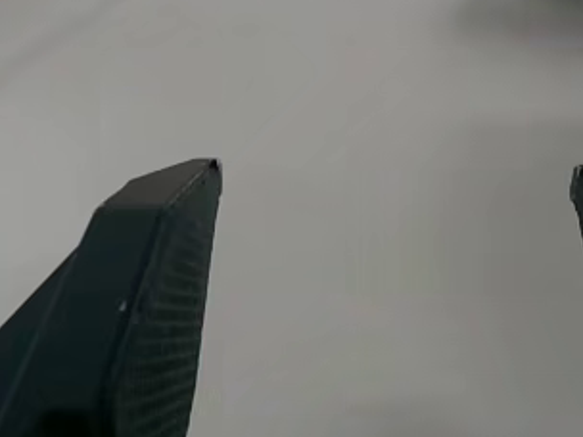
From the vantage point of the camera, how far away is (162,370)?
0.073 m

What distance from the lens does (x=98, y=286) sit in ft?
0.225

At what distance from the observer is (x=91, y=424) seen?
0.199 ft

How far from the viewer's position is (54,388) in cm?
6.2

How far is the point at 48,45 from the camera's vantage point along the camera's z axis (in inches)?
12.10

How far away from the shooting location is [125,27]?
29.1 centimetres

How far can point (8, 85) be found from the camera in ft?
0.977

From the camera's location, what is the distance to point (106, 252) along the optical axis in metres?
0.072

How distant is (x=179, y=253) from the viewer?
0.078m

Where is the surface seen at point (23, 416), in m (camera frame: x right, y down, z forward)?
(-0.020, 0.015, 0.060)
